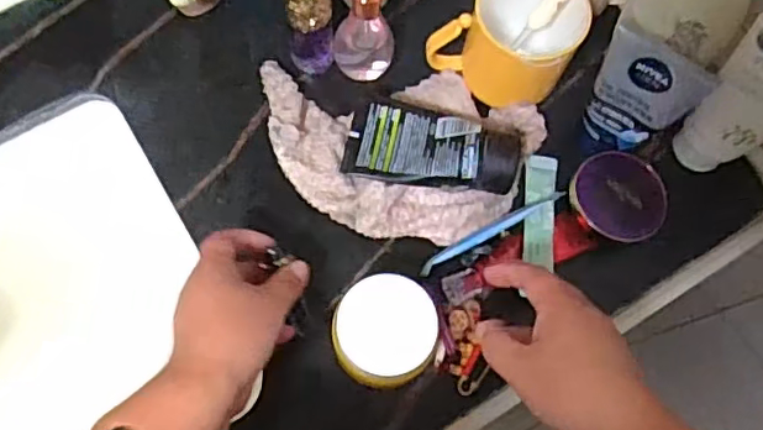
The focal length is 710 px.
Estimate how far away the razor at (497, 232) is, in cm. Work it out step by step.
Edge pixels: (420, 271), (560, 191)
Real size across the line of sight ≈ 12.4 cm
Apparent size = √((560 − 420)² + (271 − 191)²) = 161 px
Distance = focal length × real size ÷ apparent size = 710 × 12.4 ÷ 161 = 54.7 cm
